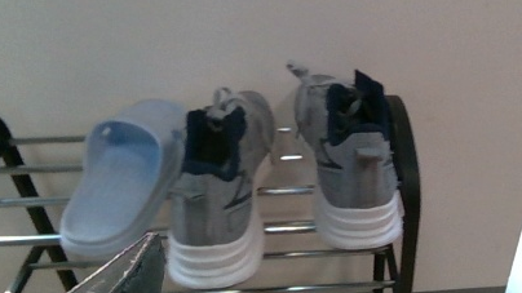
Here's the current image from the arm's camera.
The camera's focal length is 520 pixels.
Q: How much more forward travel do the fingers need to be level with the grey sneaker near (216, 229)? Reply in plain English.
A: For the fingertips to be even with the grey sneaker near (216, 229), the arm must advance 27.9 cm.
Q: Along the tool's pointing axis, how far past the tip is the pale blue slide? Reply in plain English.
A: The fingertips would come level with the pale blue slide after a forward move of 33.9 cm.
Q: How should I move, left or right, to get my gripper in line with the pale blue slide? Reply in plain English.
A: To line up with the pale blue slide, the gripper must shift left.
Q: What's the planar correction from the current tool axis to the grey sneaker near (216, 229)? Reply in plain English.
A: In the gripper's own frame, pointing the fingers straight at the grey sneaker near (216, 229) calls for a shift of 11.5 cm left and 22.9 cm down.
